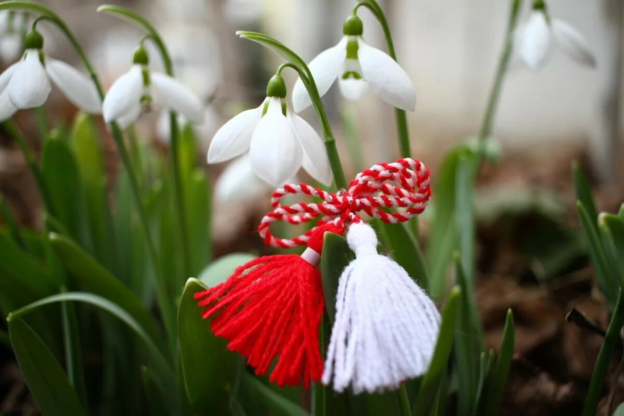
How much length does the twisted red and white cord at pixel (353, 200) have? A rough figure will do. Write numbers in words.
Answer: Five centimetres
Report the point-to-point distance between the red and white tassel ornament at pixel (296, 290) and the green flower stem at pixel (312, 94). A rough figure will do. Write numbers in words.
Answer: Five centimetres
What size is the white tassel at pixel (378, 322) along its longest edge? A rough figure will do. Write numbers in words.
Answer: Four centimetres
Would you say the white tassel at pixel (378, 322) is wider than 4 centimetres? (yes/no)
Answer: No
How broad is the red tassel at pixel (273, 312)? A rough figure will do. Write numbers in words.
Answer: Three centimetres
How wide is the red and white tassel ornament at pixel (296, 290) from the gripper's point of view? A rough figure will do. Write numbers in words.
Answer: Seven centimetres
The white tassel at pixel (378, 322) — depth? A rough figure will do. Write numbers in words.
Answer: Eighteen centimetres
